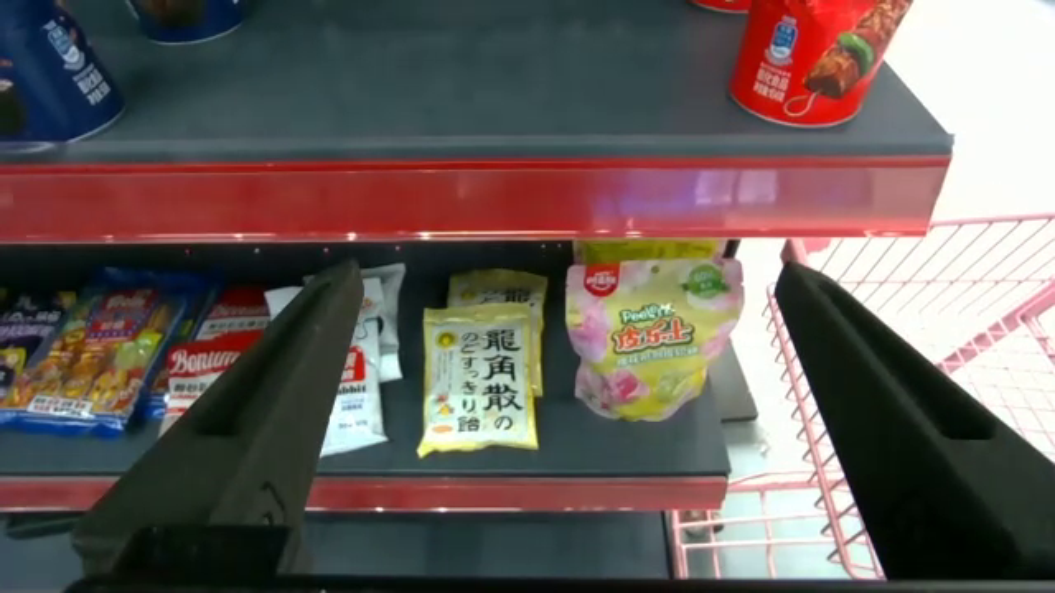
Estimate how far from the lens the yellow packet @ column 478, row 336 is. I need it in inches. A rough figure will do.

About 26 in from the camera.

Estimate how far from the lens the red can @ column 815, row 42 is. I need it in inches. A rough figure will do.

About 10 in from the camera.

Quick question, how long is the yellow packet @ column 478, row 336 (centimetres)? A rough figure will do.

Best guess, 18 cm.

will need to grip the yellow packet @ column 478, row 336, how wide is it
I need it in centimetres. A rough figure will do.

It's about 12 cm across.

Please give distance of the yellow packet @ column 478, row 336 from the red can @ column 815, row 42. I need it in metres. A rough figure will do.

About 0.49 m.

